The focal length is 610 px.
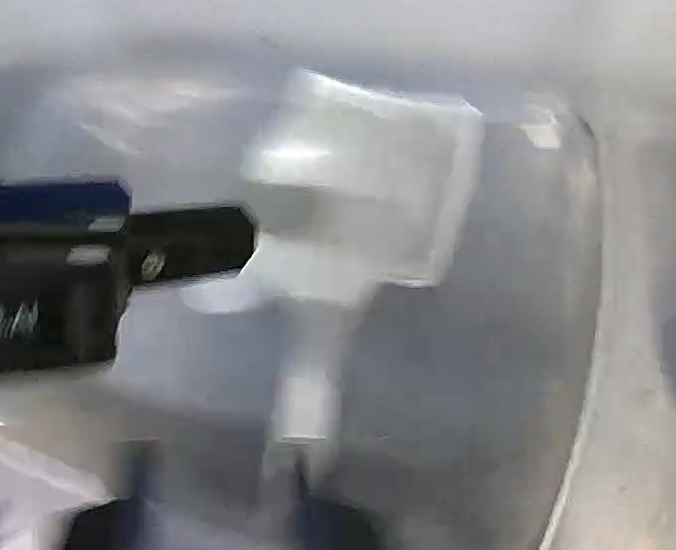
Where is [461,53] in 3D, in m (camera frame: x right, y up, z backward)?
(0.080, 0.134, -0.355)

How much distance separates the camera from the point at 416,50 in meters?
0.36

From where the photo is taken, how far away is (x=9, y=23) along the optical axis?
42.3cm

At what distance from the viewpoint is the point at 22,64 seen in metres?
0.49

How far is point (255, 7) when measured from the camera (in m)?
0.36

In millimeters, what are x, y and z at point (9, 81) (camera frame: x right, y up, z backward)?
(-298, 187, -493)

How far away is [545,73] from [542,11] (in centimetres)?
5.6

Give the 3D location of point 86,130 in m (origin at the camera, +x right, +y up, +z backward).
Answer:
(-0.200, 0.121, -0.459)

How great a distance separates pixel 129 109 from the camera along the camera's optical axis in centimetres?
45.2

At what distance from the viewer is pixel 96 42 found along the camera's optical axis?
0.44m

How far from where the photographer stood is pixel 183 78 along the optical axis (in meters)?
0.45

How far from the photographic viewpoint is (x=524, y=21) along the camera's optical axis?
1.014 ft

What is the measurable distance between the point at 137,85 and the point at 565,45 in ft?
1.07

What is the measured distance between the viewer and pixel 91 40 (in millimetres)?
437
